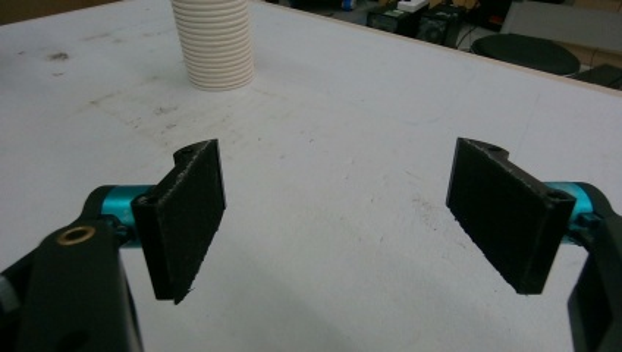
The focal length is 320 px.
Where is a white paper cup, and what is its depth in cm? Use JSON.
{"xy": [213, 19], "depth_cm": 29.3}
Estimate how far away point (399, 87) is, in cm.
35.0
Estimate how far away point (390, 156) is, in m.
0.260
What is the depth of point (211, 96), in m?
0.328
